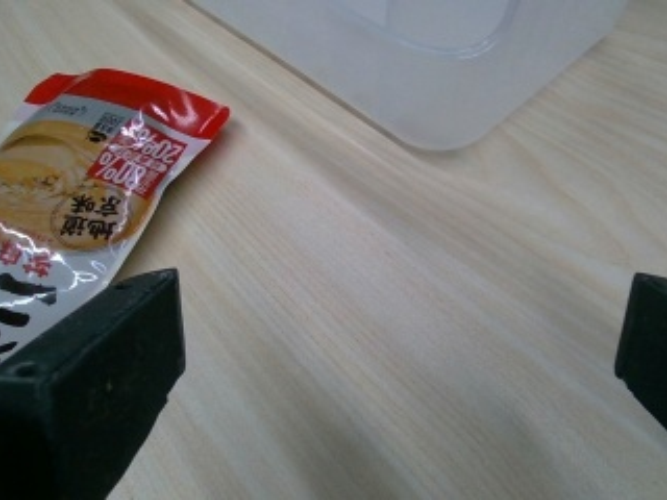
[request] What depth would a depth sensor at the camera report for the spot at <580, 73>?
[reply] 19.7 cm
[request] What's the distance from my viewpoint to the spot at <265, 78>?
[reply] 21.0 cm
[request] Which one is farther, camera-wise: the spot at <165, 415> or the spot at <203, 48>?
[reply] the spot at <203, 48>
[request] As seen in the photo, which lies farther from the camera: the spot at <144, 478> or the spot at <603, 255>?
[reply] the spot at <603, 255>
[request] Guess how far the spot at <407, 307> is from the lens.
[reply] 14.2 cm
